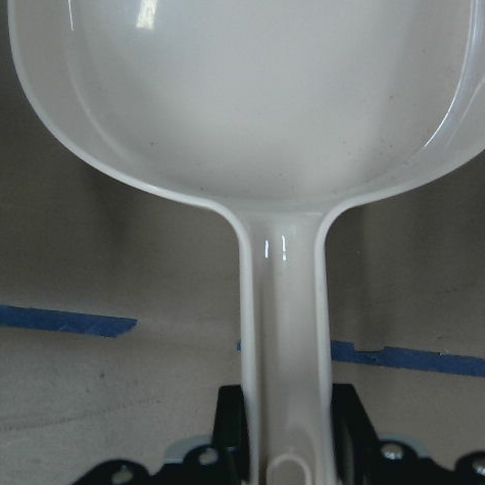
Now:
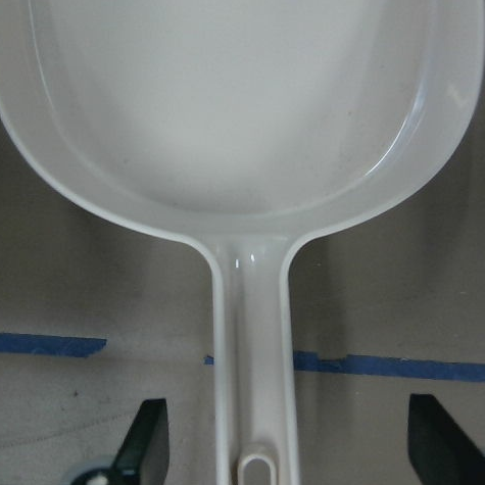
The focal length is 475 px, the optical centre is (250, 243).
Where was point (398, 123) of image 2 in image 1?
moved
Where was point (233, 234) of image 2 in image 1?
moved
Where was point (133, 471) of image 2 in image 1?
on the gripper
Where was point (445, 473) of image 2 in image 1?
on the gripper
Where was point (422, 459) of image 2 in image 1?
on the gripper
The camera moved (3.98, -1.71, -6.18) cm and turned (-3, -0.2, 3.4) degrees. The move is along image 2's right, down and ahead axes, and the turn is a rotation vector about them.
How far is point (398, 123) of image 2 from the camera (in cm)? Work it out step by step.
Match in image 1: it moved, so can't triangulate
Depth by eye ≈ 23.4 cm
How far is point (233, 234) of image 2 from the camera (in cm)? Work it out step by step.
Match in image 1: it moved, so can't triangulate
Depth by eye ≈ 21.3 cm
